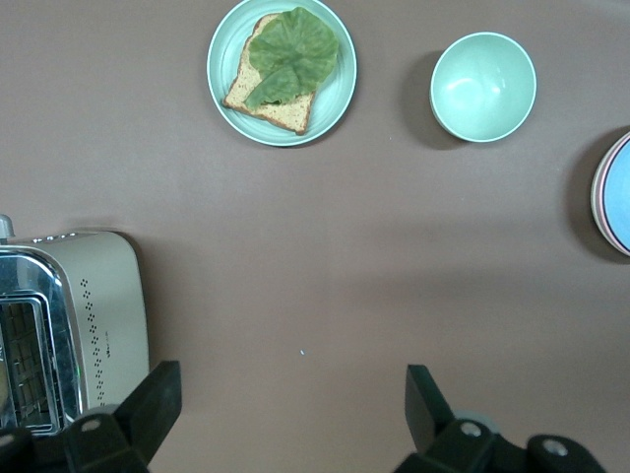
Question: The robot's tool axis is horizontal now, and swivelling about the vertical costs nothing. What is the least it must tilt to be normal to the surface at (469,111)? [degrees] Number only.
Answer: 80

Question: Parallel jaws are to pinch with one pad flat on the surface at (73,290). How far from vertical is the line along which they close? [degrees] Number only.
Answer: 83

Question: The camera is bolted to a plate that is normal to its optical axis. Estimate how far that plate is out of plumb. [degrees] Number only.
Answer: 84

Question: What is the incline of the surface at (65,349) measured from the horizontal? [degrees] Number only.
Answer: 9

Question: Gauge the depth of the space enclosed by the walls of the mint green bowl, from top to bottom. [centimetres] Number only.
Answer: 5

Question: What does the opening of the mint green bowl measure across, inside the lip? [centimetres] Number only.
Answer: 13

